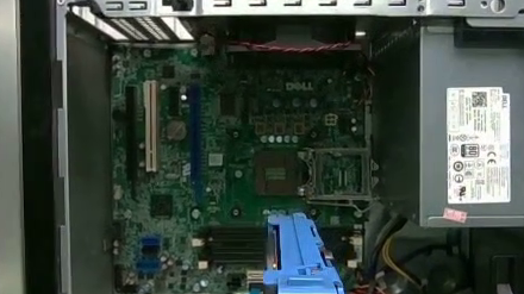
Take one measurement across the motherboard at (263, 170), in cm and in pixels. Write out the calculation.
Physical span ≈ 24.4 cm
Opposite edges: (113, 170), (370, 170)
Span in pixels = 370 − 113 = 257 px
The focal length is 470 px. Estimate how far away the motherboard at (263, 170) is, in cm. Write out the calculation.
Distance from the camera = focal length × physical span / span in pixels = 470 × 24.4 / 257 = 44.6 cm
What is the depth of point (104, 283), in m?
0.433
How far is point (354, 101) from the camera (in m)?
0.451
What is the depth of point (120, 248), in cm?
45.5
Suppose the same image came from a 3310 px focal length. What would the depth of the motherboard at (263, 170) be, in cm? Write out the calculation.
Distance from the camera = focal length × physical span / span in pixels = 3310 × 24.4 / 257 = 314.3 cm
